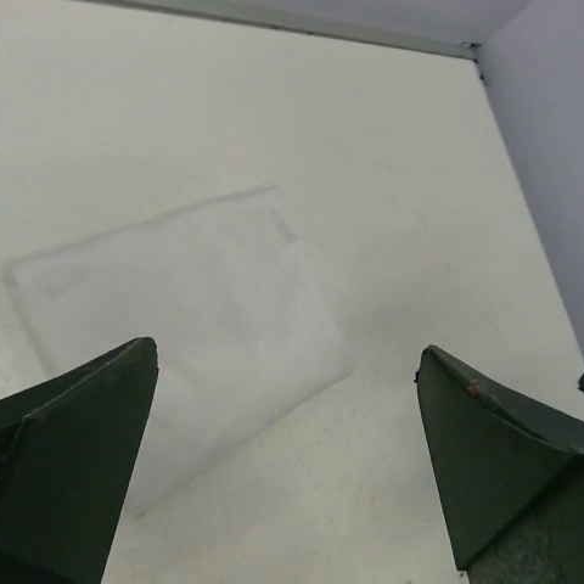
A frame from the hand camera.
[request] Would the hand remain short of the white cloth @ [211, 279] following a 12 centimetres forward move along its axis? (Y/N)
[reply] Y
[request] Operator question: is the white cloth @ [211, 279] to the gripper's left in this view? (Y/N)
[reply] Y
